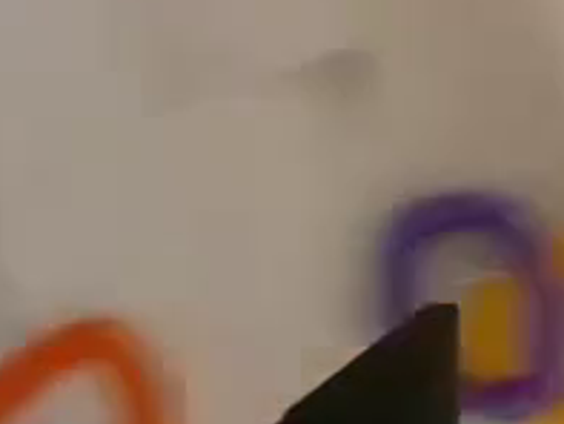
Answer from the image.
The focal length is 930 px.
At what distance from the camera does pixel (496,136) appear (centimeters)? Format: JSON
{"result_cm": 20.2}
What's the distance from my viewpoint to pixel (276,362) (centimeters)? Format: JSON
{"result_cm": 21.0}
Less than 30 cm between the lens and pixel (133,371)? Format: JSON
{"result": true}
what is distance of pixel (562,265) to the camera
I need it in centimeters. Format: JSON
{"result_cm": 19.8}
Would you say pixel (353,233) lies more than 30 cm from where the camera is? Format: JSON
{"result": false}
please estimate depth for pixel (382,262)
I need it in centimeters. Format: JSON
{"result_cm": 20.6}
